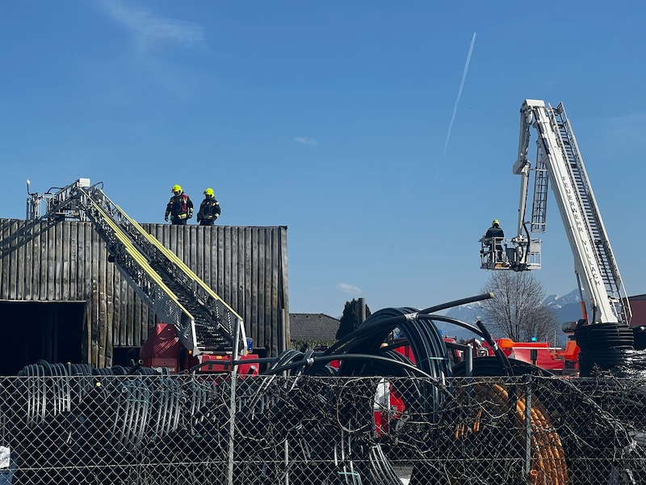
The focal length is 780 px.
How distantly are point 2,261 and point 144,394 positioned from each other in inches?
755

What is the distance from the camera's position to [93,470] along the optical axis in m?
6.30

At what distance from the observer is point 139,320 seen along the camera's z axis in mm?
24672

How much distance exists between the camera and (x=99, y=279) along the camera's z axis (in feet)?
80.3

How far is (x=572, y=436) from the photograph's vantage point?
6273 millimetres

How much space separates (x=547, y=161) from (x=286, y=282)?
10.1 meters

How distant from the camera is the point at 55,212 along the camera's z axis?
80.2 feet

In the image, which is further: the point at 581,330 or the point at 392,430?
the point at 581,330

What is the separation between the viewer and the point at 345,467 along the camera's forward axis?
6188mm

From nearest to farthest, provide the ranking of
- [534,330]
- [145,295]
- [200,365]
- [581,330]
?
[200,365], [581,330], [145,295], [534,330]

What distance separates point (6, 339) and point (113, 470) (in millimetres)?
24093

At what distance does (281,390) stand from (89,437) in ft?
5.74

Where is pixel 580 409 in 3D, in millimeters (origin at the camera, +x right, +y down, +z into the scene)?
(2227, 1439, 6770)

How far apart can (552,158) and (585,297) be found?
348 cm

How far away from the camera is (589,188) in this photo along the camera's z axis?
19.3 meters

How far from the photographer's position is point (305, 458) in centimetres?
624

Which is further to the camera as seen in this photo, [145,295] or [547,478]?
[145,295]

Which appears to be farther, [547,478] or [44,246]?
[44,246]

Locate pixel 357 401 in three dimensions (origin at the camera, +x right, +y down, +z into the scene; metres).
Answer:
(0.29, 1.36, 6.70)

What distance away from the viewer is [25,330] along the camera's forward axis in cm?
2692

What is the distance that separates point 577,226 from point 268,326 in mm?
10987

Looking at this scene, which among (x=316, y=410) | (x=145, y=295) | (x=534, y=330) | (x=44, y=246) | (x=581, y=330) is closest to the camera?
(x=316, y=410)

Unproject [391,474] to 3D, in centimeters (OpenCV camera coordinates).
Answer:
(53, 181, 611)
